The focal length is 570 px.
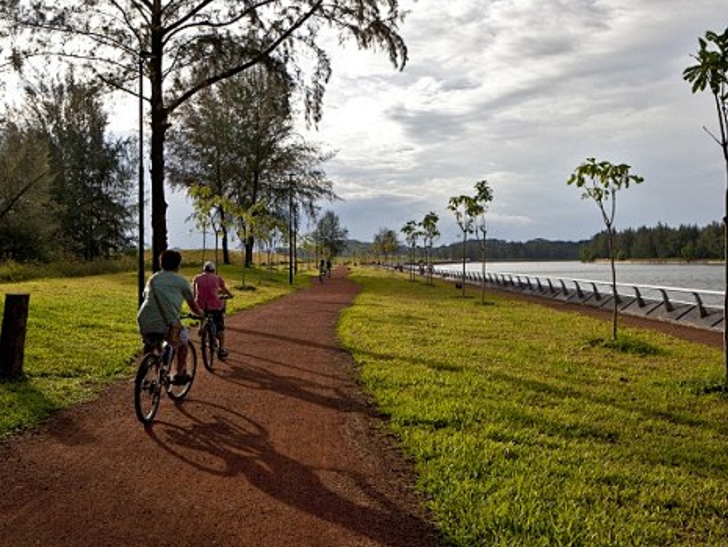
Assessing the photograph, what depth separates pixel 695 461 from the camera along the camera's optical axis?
6.03 meters

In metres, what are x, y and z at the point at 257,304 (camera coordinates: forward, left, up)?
(21.94, 4.21, -1.22)

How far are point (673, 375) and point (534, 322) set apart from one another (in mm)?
9021

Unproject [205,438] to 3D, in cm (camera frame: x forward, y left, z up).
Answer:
(596, 170, -176)

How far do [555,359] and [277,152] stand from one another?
39.5 metres

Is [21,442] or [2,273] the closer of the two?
[21,442]

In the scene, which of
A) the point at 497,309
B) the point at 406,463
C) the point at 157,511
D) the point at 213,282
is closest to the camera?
the point at 157,511

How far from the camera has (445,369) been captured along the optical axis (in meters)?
10.2

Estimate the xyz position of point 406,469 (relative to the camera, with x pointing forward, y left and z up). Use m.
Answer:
(5.42, -0.38, -1.83)

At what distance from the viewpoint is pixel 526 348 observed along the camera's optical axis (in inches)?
514

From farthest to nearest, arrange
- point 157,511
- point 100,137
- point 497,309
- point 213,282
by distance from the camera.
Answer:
point 100,137 > point 497,309 > point 213,282 > point 157,511

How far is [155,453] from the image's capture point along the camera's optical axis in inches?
213

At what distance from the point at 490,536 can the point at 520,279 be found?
44.5m

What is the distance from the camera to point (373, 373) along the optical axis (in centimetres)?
948

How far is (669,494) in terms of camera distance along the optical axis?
5002 mm

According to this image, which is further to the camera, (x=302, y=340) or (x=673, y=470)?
(x=302, y=340)

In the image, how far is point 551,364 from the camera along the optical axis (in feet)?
36.9

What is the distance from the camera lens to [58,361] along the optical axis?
9.45 m

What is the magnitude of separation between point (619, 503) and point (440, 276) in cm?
6608

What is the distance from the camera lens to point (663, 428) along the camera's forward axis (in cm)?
719

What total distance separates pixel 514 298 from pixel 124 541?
33052 millimetres

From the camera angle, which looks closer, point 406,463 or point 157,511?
point 157,511

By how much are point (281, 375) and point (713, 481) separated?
5.92 metres
